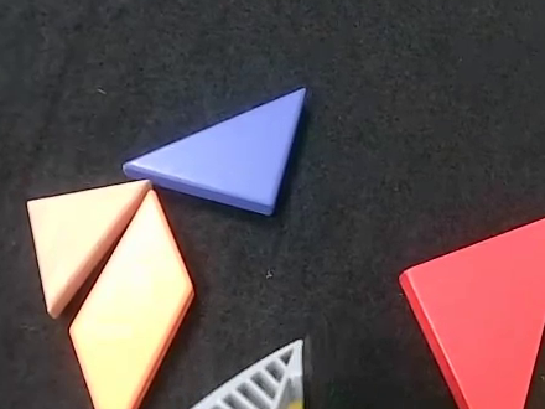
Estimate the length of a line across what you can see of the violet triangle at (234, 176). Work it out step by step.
Physical size ≈ 3.3 cm
Opposite edges: (212, 125), (249, 210)
Apparent size = √((249 - 212)² + (210 - 125)²) = 93 px
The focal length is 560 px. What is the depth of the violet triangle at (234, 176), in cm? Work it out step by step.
Depth = focal length · physical size / apparent size = 560 · 3.3 / 93 = 19.9 cm
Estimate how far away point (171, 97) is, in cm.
19.8
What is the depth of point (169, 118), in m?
0.195
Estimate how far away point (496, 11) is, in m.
0.240
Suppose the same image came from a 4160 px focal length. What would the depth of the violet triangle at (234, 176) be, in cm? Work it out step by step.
Depth = focal length · physical size / apparent size = 4160 · 3.3 / 93 = 147.6 cm
